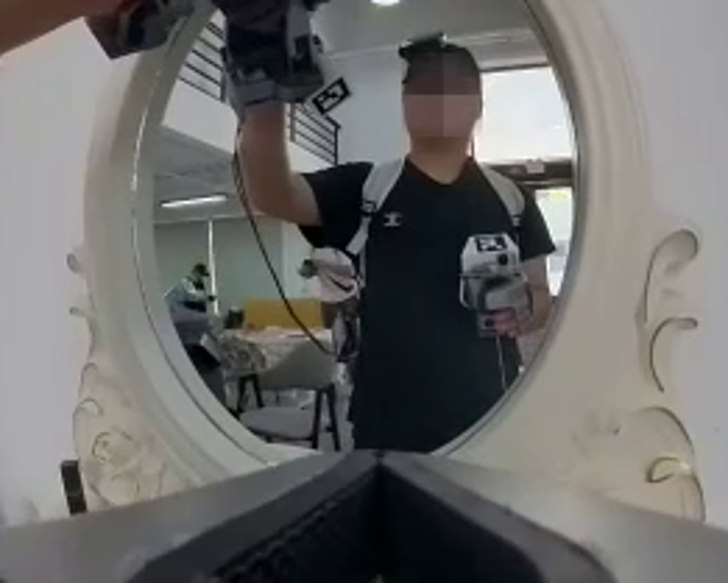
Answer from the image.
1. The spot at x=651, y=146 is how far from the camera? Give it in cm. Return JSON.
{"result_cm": 25}
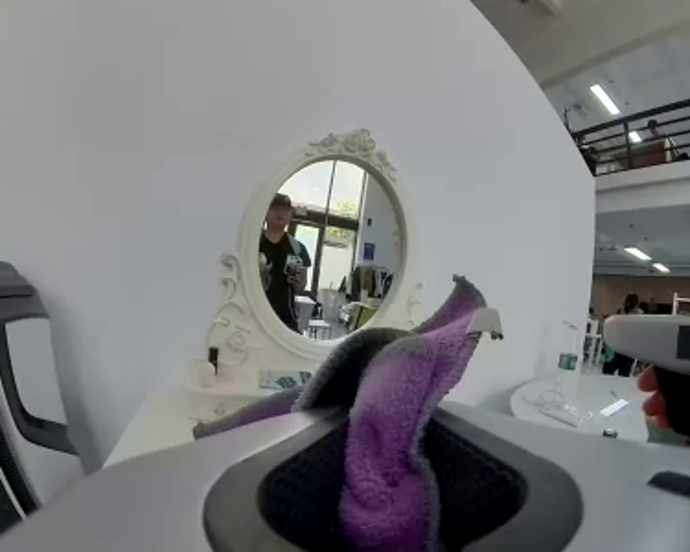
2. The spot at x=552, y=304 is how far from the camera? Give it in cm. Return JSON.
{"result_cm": 123}
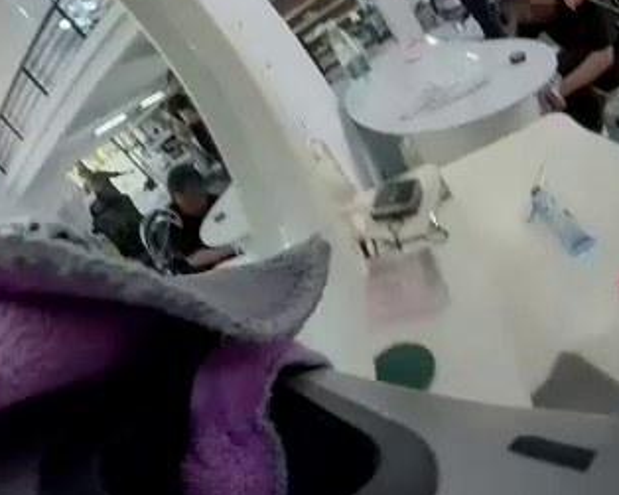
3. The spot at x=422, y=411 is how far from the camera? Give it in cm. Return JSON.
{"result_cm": 7}
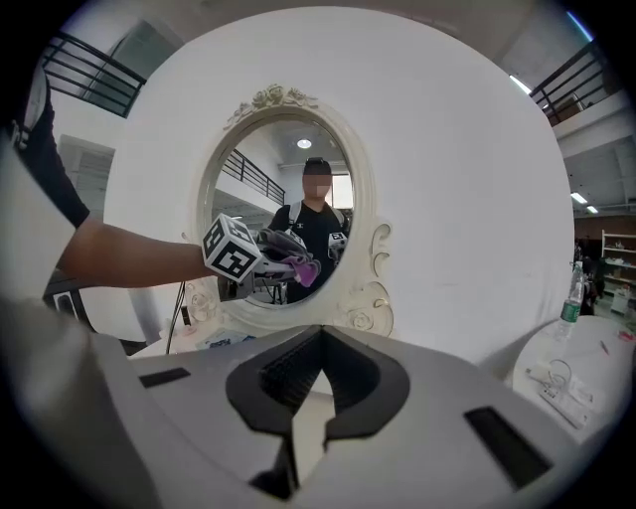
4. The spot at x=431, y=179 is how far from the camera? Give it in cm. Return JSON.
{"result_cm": 29}
